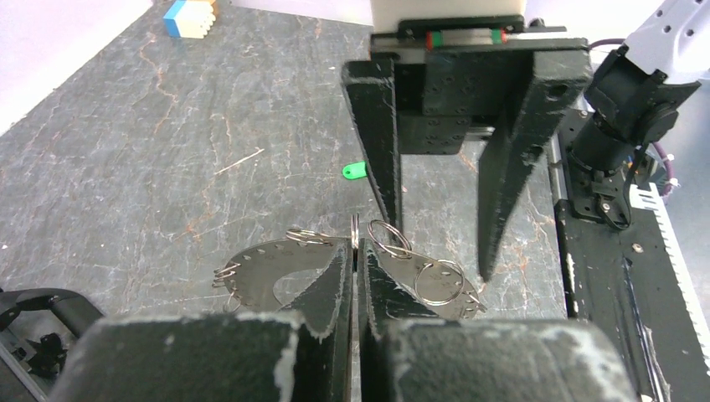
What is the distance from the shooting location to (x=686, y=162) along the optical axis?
0.486m

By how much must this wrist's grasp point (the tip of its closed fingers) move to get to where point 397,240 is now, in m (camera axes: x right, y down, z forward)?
(0.022, 0.002, 0.046)

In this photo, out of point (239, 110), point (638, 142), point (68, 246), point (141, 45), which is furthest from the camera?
point (141, 45)

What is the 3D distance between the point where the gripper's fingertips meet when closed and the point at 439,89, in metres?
0.080

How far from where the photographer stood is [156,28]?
626 millimetres

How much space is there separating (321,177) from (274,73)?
225mm

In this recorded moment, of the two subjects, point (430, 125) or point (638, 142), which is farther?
point (638, 142)

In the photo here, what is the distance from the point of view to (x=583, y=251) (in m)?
0.398

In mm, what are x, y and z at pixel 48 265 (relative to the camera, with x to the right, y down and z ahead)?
(-315, 63, 362)

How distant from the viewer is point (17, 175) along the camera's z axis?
0.425 m

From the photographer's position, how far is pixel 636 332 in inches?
13.69

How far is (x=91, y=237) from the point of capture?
38.1 cm

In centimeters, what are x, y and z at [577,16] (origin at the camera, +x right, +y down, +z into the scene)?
(37.9, -32.5, 62.7)

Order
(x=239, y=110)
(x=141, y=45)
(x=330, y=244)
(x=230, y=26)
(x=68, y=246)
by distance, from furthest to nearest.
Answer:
(x=230, y=26)
(x=141, y=45)
(x=239, y=110)
(x=68, y=246)
(x=330, y=244)

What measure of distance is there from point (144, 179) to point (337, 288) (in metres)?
0.423

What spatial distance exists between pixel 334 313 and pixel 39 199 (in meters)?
0.486

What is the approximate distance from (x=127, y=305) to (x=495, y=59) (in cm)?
37.2

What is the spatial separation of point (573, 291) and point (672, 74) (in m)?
0.226

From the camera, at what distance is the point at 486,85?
0.520ft

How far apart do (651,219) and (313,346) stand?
52.0 centimetres

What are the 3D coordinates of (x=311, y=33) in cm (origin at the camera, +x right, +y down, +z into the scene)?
(-8.8, -29.8, 63.7)

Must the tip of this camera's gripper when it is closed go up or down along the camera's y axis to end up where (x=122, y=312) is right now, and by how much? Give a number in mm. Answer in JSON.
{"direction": "down", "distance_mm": 85}

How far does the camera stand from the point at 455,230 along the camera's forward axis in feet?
1.339

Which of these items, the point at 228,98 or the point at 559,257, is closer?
the point at 559,257

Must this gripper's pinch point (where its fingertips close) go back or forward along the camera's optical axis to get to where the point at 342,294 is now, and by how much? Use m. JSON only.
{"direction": "back", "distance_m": 0.058}

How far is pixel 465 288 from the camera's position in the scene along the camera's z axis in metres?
0.170

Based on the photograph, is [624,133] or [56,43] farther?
[56,43]
